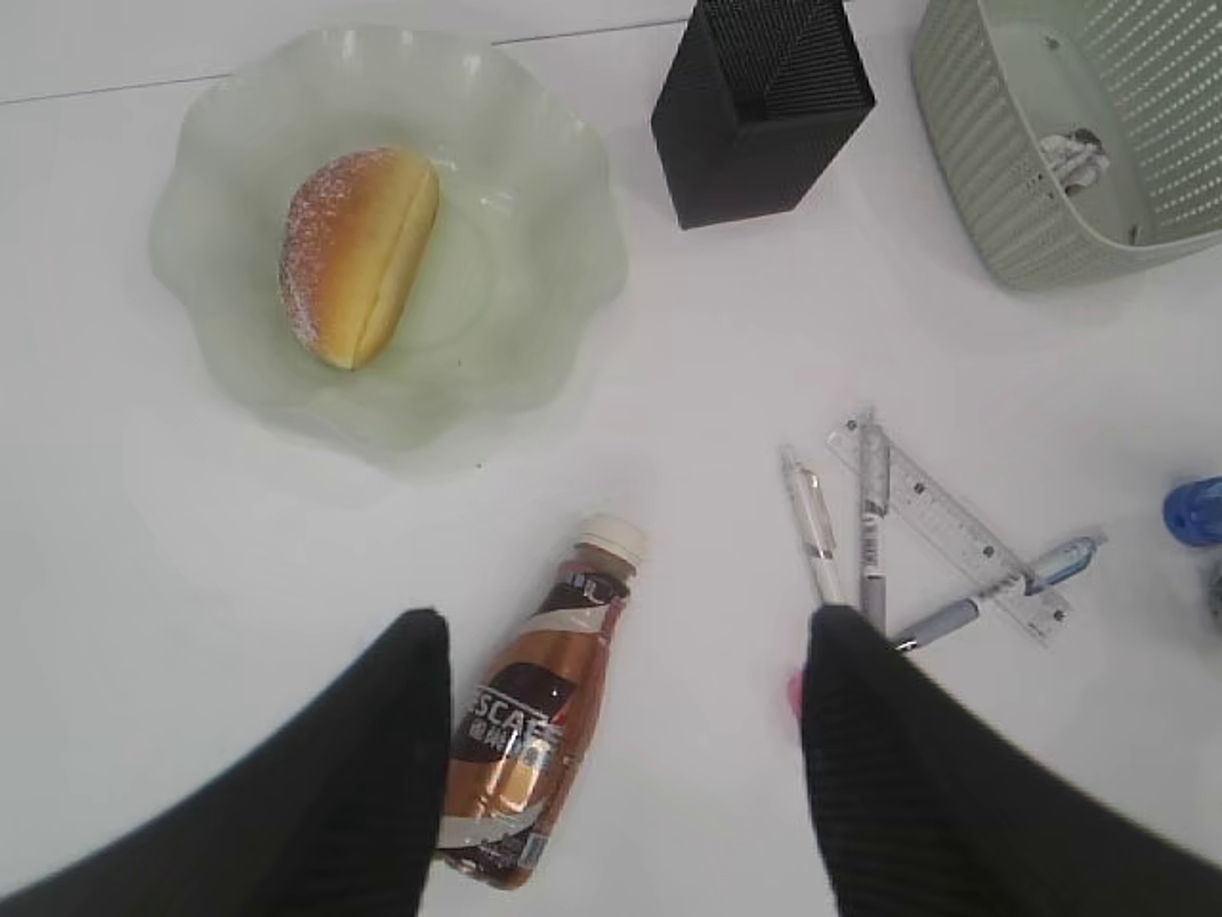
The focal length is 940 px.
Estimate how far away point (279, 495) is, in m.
0.458
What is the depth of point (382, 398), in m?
0.460
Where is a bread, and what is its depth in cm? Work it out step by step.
Location: (363, 218)
Endpoints: (316, 354), (384, 147)
Apparent size = √((384 − 316)² + (354 − 147)²) = 218 px
Physical size ≈ 10.7 cm
Depth = focal length × physical size ÷ apparent size = 940 × 10.7 ÷ 218 = 46.1 cm
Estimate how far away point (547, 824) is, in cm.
40.4
